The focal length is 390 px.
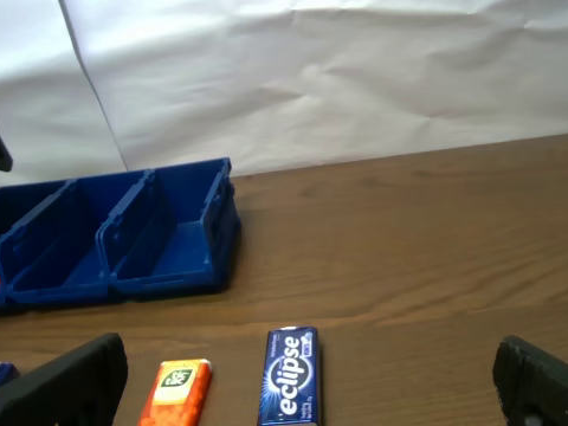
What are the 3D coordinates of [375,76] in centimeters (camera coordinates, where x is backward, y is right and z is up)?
(-55.0, 13.2, 19.7)

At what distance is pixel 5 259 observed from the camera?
0.38 meters

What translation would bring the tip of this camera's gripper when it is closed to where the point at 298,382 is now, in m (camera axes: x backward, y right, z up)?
(-0.161, 0.002, -0.083)

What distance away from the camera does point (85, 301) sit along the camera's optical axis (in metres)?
0.40

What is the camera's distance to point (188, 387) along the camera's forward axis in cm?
28.1

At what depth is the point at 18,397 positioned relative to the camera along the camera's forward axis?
2.59 inches

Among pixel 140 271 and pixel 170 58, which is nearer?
pixel 140 271

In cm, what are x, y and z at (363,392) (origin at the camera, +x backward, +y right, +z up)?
(-26.9, 5.7, -12.7)

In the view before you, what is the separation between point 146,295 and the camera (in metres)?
0.39

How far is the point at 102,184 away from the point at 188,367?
29.5cm

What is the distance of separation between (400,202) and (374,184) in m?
0.06

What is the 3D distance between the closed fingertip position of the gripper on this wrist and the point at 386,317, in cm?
24.7

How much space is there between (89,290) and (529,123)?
0.64m

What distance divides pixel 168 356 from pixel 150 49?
0.41 meters

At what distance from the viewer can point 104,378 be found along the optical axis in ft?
0.29

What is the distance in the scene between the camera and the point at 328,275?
0.39m

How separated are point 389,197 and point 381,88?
171 millimetres

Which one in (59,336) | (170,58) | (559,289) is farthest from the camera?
(170,58)

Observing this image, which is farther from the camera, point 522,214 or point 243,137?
point 243,137

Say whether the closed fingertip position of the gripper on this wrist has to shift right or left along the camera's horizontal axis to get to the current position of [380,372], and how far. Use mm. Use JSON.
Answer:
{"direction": "right", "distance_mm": 63}

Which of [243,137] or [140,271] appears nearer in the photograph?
[140,271]

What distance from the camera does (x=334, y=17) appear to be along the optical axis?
0.51 meters

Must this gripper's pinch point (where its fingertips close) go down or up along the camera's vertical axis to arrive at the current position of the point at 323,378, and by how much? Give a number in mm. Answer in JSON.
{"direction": "down", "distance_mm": 91}

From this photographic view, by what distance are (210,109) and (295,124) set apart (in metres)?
0.13

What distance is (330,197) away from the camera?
52.8cm

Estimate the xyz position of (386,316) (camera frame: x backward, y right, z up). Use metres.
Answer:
(-0.325, 0.088, -0.089)

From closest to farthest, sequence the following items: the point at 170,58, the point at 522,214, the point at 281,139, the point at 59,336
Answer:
the point at 59,336, the point at 522,214, the point at 170,58, the point at 281,139
